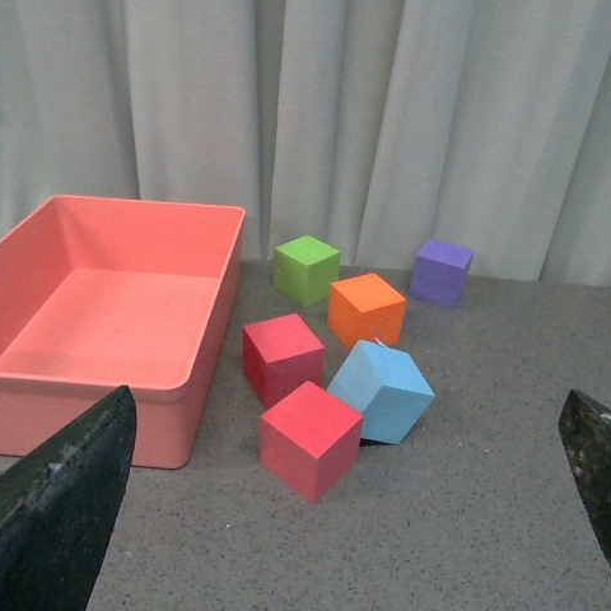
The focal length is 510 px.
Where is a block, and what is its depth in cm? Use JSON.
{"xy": [311, 429], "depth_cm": 39.2}
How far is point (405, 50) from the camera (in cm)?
56.3
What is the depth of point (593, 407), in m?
0.090
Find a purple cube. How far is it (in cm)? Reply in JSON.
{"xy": [443, 264], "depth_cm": 62.6}
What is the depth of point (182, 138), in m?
0.654
